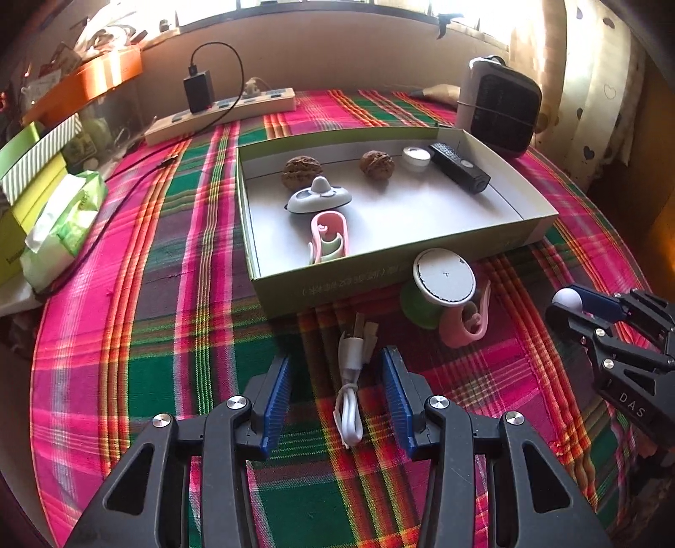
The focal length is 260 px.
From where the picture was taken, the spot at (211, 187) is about 207 mm away.
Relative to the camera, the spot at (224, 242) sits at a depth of 169 mm.
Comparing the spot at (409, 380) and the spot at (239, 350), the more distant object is the spot at (239, 350).
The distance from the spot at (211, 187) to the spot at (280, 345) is 169 mm.
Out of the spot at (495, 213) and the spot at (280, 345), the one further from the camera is the spot at (495, 213).
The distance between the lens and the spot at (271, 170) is 212 mm.
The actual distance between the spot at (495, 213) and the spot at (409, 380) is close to 189 mm.
